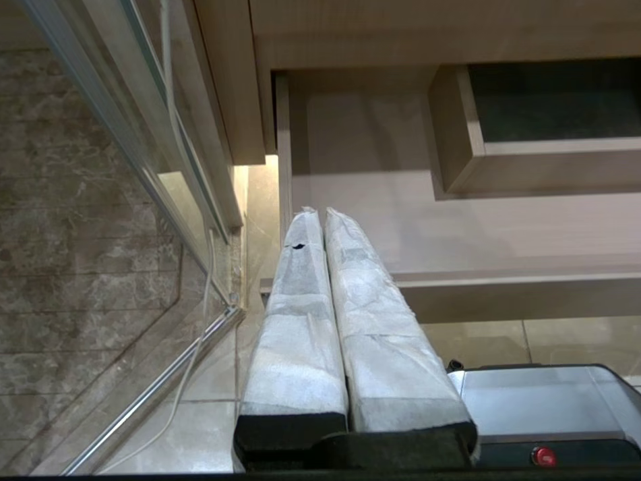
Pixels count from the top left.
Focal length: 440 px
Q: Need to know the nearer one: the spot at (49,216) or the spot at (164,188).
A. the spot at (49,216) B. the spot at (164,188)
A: B
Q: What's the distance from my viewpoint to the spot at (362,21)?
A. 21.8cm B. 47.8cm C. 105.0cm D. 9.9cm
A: B
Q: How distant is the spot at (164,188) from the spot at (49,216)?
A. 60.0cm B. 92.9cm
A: A
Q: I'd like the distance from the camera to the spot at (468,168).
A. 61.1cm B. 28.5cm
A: A
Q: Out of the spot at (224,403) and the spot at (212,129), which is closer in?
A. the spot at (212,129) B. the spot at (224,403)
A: A
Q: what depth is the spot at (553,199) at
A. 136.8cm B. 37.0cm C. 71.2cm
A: C
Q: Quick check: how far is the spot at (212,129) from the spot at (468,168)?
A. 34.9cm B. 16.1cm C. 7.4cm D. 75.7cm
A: A
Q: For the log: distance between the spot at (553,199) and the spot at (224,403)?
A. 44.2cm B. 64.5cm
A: B
